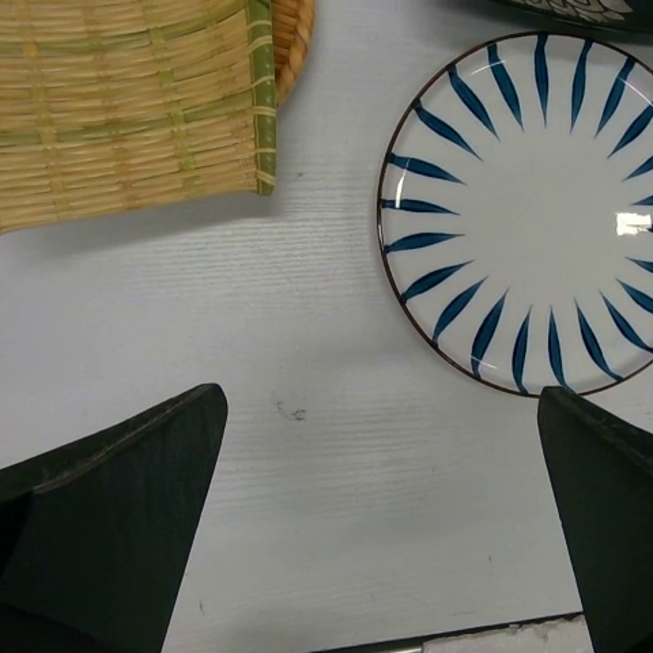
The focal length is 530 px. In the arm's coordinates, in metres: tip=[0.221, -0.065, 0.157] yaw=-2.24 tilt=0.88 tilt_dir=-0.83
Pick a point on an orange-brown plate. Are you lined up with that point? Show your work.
Orange-brown plate: at (294, 41)
Going straight down, the gripper lands at: (340, 360)
Offset right in the image ≈ -0.025 m
Offset up in the image ≈ 0.157 m
Image right, in the arm's axes = (cos(yaw), sin(yaw)) = (cos(-2.24), sin(-2.24)) = (-0.620, -0.784)
Image up, in the arm's axes = (-sin(yaw), cos(yaw)) = (0.784, -0.620)
Move = offset right * image right + offset up * image up = -0.025 * (-0.620, -0.784) + 0.157 * (0.784, -0.620) = (0.139, -0.078) m
New position = tip + move = (0.221, -0.065) + (0.139, -0.078) = (0.360, -0.143) m
Distance to move = sqrt(0.139^2 + (-0.078)^2) = 0.159 m
Lined up (within 0.02 m)? 0.159 >= 0.02, so no
